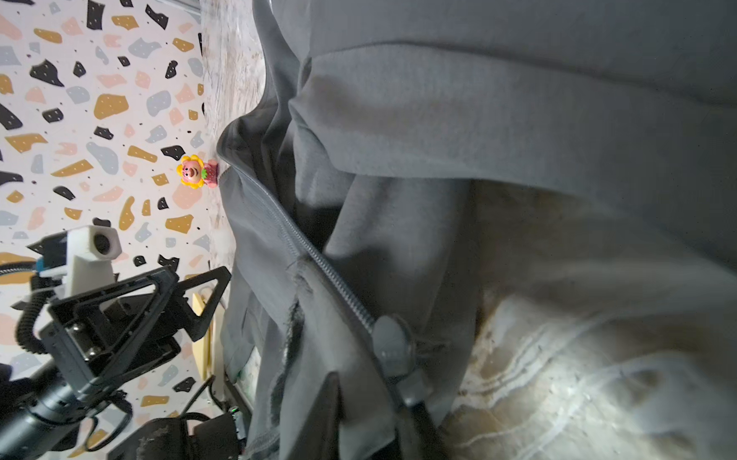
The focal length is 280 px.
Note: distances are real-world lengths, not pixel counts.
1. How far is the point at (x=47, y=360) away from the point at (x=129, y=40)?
0.623 meters
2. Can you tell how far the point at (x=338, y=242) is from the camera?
0.106 meters
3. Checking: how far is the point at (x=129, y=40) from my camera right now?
0.578 meters
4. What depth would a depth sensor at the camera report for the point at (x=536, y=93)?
0.065 meters
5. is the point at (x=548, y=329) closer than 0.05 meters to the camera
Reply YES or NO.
NO
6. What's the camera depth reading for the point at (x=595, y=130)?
0.062 meters
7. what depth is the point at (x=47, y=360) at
0.246 meters
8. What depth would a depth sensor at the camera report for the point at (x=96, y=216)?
0.559 meters
